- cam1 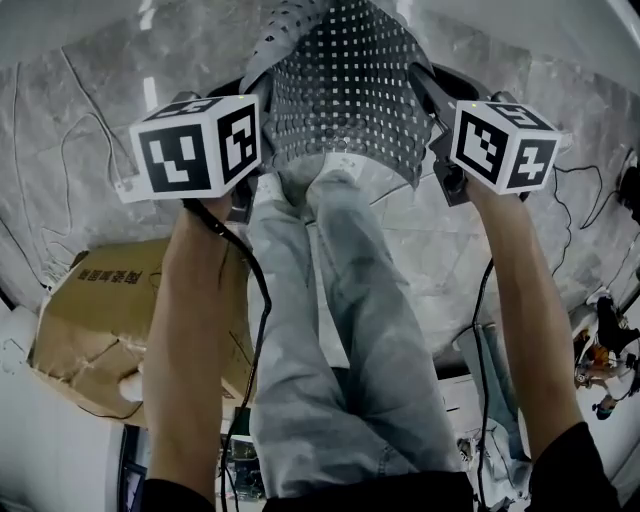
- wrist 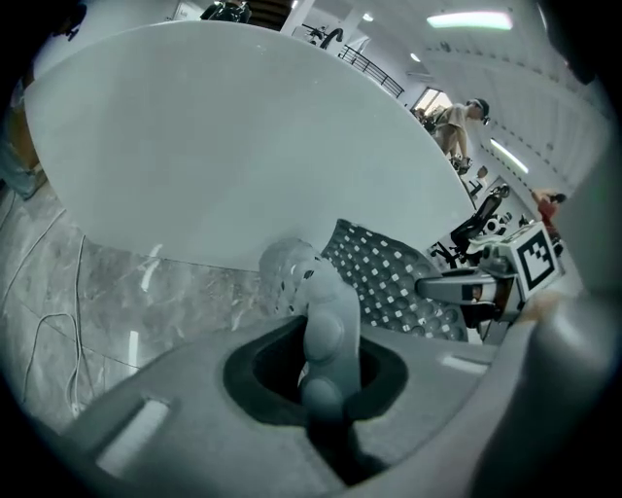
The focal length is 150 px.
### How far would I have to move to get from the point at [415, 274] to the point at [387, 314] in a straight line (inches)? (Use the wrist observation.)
Roughly 3 inches.

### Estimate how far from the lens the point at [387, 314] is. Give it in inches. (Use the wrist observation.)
Roughly 7 inches.

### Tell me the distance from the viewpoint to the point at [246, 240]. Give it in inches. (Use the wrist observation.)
Roughly 13 inches.

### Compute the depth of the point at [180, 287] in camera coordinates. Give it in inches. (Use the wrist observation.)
Roughly 13 inches.

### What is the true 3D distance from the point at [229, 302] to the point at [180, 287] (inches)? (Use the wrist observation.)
Roughly 6 inches.

